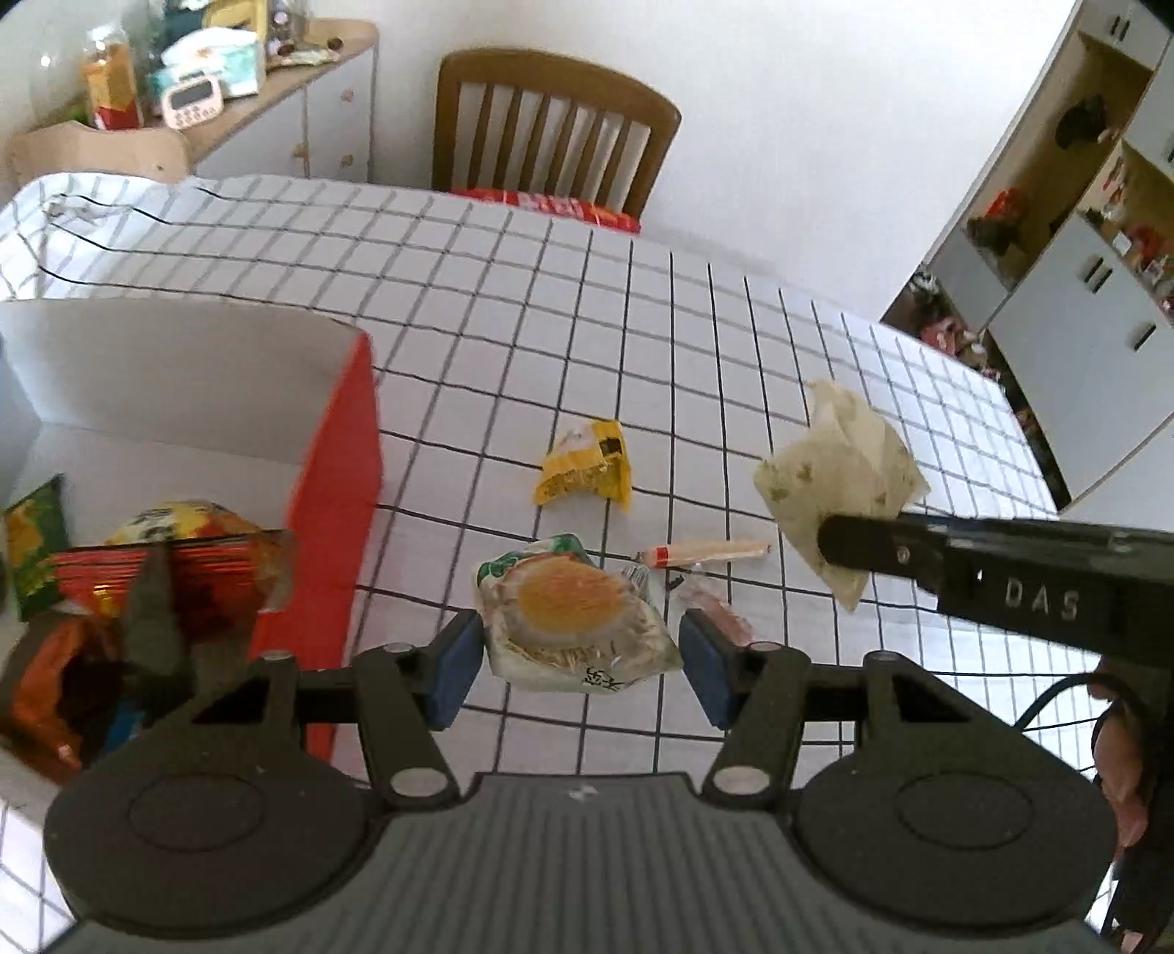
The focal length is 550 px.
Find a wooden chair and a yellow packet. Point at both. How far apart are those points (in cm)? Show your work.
Wooden chair: at (551, 125), depth ≈ 88.1 cm
Yellow packet: at (588, 470), depth ≈ 28.8 cm
Offset in the image plane ≈ 68.6 cm
Depth offset = 88.1 - 28.8 = 59.3 cm
Total distance = √(offset in the image plane² + depth offset²) = √(68.6² + 59.3²) = 90.7 cm
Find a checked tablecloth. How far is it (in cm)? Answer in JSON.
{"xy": [661, 331], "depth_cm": 41.0}
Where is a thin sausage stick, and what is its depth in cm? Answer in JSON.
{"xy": [705, 552], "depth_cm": 30.4}
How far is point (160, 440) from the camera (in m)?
0.26
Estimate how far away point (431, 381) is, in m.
0.33
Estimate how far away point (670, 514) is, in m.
0.32
